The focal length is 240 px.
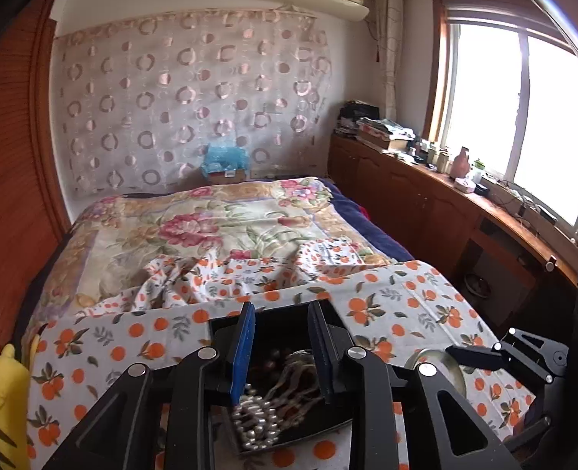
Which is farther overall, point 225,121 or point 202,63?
point 225,121

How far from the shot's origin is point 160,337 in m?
0.230

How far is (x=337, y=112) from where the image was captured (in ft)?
6.427

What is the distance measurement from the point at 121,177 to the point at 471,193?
249.1 centimetres

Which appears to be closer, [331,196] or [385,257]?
[385,257]

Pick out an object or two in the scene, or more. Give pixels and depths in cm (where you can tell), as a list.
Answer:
- pearl string (251, 418)
- cluttered wooden cabinet (417, 195): 133.0 cm
- floral blanket (206, 226): 96.8 cm

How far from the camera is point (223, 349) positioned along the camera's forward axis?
0.082 m

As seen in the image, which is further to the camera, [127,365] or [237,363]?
[127,365]

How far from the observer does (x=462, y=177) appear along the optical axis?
1.156 meters

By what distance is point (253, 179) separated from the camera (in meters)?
1.969

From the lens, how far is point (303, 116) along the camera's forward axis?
186.2cm

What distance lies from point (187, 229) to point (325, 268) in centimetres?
60.1

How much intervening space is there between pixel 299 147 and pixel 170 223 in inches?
55.11

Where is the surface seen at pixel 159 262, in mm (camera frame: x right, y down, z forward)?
(-447, 88, 725)

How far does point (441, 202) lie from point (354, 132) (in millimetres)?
1026

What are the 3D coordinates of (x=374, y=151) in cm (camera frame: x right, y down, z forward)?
(64.2, -63.1, 161.3)

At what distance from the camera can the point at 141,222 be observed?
95.6 cm

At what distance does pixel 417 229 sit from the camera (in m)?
1.364
